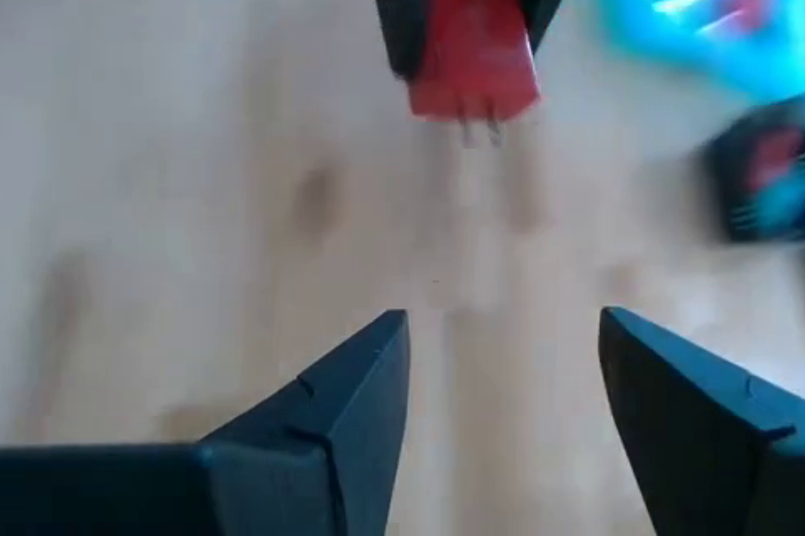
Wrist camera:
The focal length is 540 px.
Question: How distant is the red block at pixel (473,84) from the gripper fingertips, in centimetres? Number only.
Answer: 11.3

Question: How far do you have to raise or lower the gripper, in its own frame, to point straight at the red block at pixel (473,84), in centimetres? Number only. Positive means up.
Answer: 3.9

